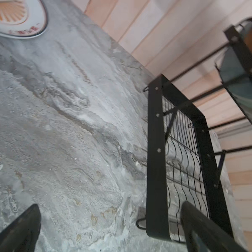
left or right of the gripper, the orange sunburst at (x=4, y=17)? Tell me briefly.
The orange sunburst at (x=4, y=17)? left.
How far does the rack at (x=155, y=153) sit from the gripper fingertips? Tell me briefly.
Around 24.8 centimeters to the rack at (x=155, y=153).
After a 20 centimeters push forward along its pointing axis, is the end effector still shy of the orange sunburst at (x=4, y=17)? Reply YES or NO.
YES
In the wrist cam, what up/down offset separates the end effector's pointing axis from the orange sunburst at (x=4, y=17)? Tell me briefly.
Shift 14.5 centimeters up to line up.
